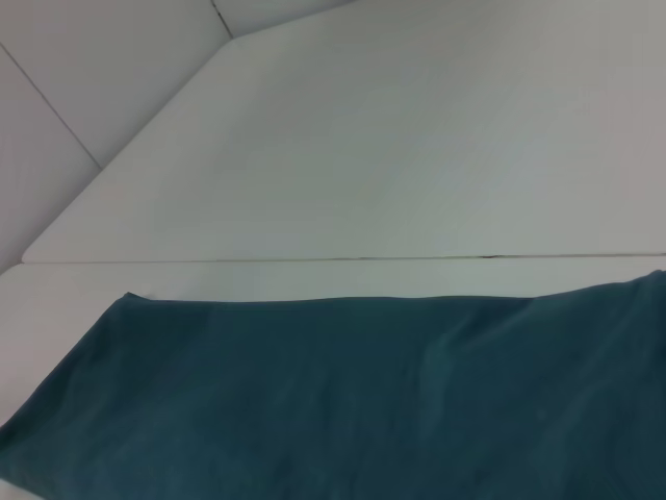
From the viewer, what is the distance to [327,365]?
456 millimetres

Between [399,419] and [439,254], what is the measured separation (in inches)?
5.92

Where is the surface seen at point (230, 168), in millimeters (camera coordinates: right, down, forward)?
(-140, -110, 812)

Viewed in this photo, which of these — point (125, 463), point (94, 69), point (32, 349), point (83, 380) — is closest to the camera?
point (125, 463)

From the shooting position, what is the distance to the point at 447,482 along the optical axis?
33.9 cm

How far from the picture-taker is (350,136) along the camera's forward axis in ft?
2.36

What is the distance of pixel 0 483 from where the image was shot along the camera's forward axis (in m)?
0.53

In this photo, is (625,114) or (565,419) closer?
(565,419)

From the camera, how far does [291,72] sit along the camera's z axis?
98.1 centimetres

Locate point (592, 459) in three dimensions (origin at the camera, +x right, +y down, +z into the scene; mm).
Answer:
(125, 102, 314)

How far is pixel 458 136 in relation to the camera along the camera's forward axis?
610 millimetres

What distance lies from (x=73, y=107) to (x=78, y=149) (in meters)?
0.07

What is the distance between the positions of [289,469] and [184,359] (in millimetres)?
174

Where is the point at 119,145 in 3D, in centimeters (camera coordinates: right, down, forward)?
(-37.6, -18.5, 108.5)

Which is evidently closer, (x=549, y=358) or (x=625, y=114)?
(x=549, y=358)

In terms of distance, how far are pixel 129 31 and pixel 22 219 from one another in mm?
383

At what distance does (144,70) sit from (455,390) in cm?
94.5

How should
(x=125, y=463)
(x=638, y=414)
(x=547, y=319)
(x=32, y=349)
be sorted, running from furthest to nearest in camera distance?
1. (x=32, y=349)
2. (x=125, y=463)
3. (x=547, y=319)
4. (x=638, y=414)

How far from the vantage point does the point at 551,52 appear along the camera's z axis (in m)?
0.65

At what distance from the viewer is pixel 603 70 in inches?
22.88

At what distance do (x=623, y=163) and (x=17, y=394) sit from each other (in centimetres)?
59.4

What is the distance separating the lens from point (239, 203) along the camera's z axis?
0.72 metres

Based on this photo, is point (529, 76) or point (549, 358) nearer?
point (549, 358)
